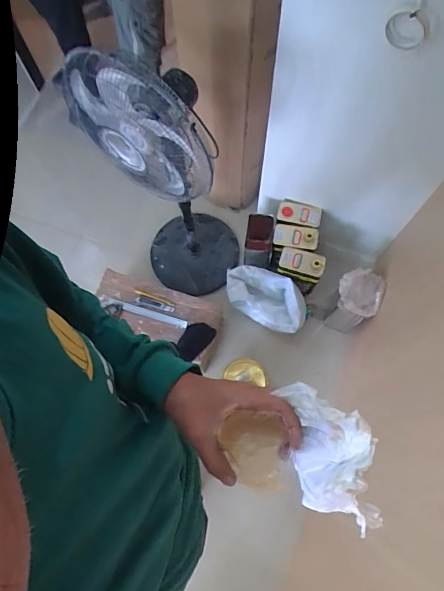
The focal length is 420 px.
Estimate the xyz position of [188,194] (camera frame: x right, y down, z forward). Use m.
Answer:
(-0.092, -0.276, 1.151)

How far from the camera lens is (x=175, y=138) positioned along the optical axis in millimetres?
959

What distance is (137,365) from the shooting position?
45.2 centimetres

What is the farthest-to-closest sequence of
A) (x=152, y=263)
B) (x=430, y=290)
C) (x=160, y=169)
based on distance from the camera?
(x=152, y=263)
(x=430, y=290)
(x=160, y=169)

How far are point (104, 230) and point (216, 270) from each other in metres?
0.62

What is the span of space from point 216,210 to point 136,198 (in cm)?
38.5

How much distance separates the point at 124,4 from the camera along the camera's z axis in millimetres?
1688

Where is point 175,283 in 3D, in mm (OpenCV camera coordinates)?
(-217, -59, 1971)

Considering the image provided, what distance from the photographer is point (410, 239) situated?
4.782 ft

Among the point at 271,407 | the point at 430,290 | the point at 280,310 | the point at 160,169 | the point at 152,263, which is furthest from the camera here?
the point at 152,263

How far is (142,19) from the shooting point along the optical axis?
1669 millimetres

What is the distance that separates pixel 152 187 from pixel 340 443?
37.10 inches

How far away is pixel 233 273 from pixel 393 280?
612 mm

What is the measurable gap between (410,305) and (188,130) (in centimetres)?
100.2

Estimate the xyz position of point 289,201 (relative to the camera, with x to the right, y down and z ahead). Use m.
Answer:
(0.279, -0.386, 1.723)

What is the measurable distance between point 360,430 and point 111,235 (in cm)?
186.1

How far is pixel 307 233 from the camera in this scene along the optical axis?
163.1cm

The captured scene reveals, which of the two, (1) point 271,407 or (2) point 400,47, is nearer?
(1) point 271,407

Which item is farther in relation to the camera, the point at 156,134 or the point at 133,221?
the point at 133,221

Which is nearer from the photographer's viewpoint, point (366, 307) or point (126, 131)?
point (126, 131)

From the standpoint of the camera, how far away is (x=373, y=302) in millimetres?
1494

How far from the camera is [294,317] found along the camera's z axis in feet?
5.32

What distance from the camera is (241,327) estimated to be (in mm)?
1938
